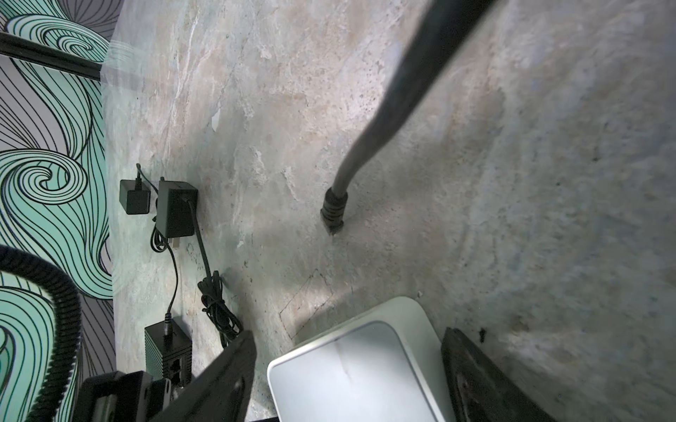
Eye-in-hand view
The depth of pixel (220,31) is 8 in.
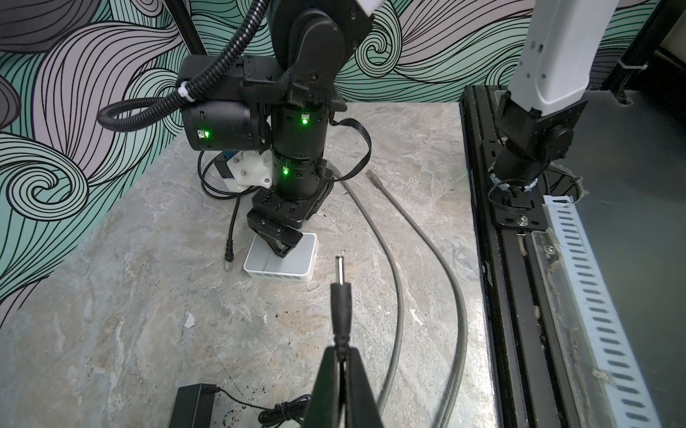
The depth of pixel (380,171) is 19 in.
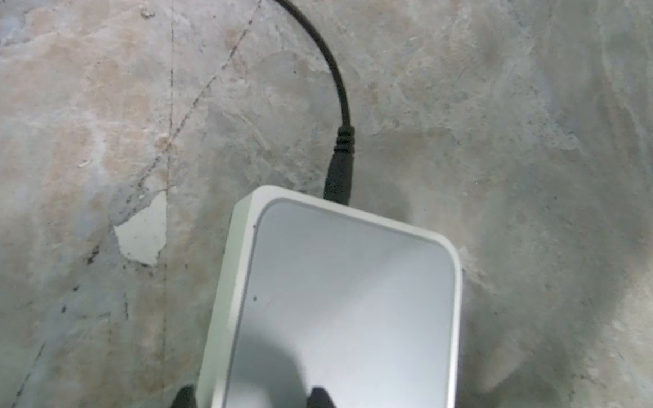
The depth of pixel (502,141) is 7 in.
